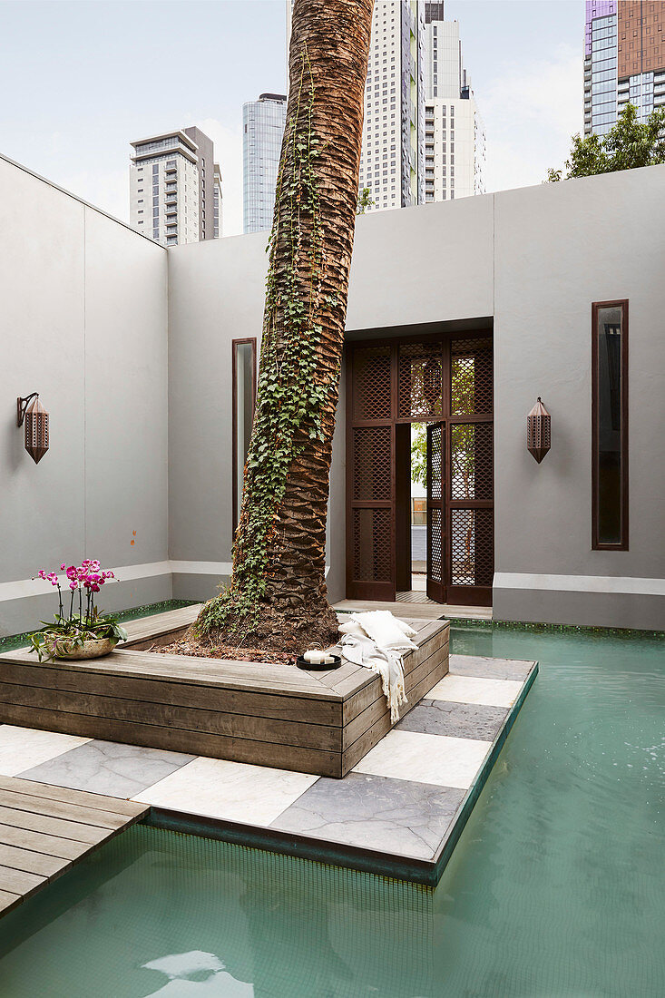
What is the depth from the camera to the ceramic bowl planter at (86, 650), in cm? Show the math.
Opposite edges: (54, 650), (116, 645)
Actual span across the line of sight ≈ 30.3 cm
Apparent span = √((116 - 54)² + (650 - 645)²) = 62 px
Focal length ≈ 680 px
Distance = focal length × actual span / apparent span = 680 × 30.3 / 62 = 332.3 cm
